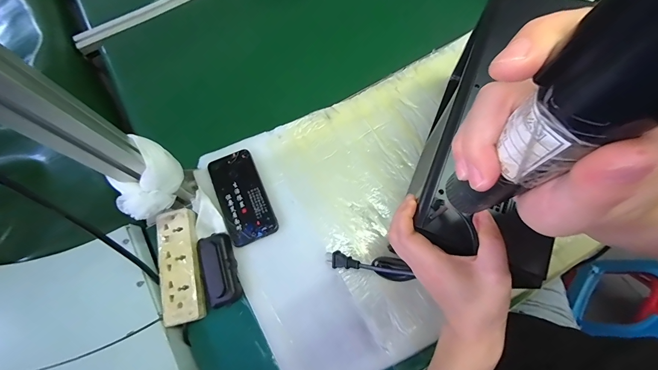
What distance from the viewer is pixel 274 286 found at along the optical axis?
18.50 inches

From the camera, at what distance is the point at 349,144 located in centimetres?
54.5

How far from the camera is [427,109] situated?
56.2 cm

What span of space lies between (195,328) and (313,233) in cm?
22.2

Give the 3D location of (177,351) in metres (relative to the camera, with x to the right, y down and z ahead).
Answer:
(-0.215, 0.237, 0.440)

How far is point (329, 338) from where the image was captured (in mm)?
452

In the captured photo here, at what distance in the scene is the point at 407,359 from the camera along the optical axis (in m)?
0.438

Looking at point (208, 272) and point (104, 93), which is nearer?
point (208, 272)

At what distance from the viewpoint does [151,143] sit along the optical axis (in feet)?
1.348

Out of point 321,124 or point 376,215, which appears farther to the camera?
point 321,124

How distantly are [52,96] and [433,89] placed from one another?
0.540m

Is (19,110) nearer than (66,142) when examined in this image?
Yes

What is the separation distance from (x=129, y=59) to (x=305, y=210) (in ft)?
1.709

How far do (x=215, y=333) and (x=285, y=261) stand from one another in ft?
0.483

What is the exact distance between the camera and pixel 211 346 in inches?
18.18

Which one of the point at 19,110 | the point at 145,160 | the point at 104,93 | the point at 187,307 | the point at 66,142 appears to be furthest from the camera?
the point at 104,93

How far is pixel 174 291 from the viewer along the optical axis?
0.451 meters

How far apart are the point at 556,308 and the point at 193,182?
26.31 inches

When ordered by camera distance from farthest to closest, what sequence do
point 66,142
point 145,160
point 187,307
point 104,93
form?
point 104,93
point 187,307
point 145,160
point 66,142

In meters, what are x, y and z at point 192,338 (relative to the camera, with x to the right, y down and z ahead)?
(-0.203, 0.227, 0.458)

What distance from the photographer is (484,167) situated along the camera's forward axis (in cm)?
15.4

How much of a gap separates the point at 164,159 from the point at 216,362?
306 millimetres

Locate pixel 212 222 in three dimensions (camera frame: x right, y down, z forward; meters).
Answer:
(-0.188, 0.061, 0.502)
